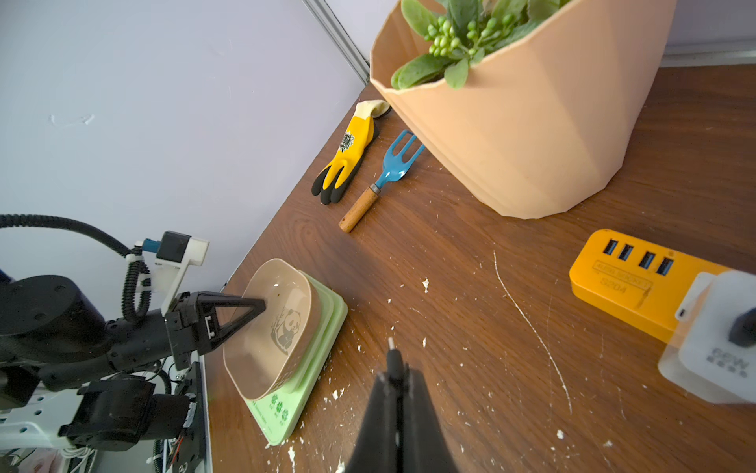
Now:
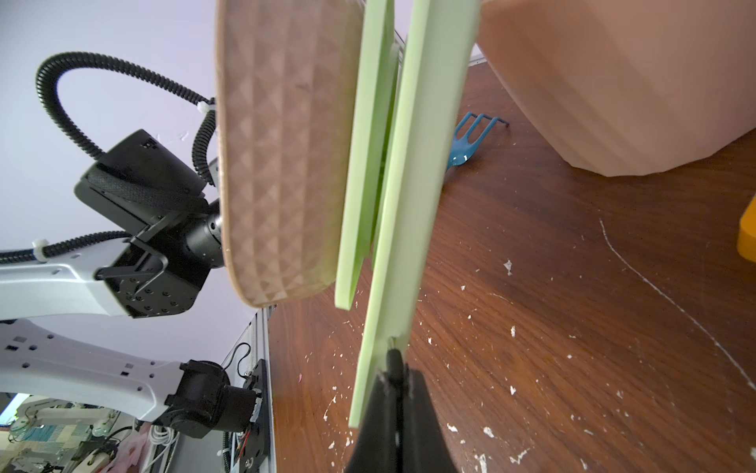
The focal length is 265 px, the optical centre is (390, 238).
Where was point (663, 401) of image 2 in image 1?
[515, 399]
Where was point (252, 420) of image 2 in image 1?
[185, 425]
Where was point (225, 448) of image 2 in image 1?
[155, 455]
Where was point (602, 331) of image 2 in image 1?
[484, 345]
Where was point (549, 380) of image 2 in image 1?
[446, 383]
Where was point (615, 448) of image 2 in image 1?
[483, 435]
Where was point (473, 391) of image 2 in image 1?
hidden
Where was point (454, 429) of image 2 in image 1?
hidden
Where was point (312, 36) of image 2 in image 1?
moved
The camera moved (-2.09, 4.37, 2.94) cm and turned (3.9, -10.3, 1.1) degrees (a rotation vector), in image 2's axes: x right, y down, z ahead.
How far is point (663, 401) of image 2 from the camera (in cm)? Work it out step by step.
Same point in image 1: (515, 399)
Lens distortion: small, but non-square pixels can throw off triangulation
Estimated depth: about 15.6 cm
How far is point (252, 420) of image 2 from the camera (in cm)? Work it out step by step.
Same point in image 1: (185, 425)
Lens distortion: small, but non-square pixels can throw off triangulation
Estimated depth: about 48.1 cm
